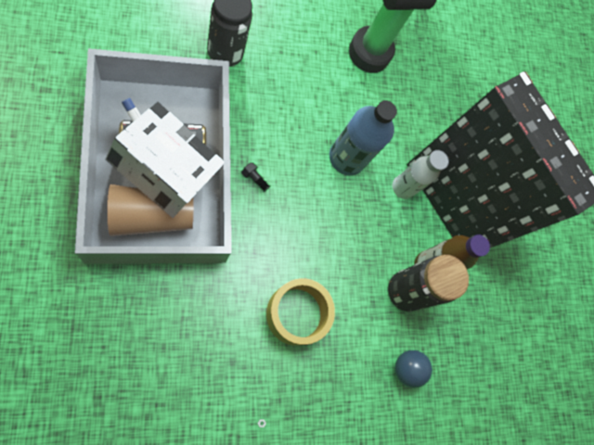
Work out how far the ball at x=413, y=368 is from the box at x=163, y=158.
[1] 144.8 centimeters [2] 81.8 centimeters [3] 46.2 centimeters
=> [3]
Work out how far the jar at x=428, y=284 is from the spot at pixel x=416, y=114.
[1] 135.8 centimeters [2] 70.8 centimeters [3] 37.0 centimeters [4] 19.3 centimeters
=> [3]
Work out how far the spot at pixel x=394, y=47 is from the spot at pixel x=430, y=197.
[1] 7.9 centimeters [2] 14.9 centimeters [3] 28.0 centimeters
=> [3]
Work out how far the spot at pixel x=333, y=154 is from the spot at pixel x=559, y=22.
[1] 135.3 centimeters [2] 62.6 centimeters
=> [2]
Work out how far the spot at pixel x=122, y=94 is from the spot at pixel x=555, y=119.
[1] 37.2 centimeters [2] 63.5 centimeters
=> [2]
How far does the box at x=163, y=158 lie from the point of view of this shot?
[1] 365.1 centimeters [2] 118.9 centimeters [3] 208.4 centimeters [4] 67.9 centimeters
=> [4]
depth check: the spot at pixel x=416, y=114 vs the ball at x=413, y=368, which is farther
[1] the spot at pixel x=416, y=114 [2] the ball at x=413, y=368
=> [1]
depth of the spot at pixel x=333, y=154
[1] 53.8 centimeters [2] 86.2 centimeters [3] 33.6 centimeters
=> [2]
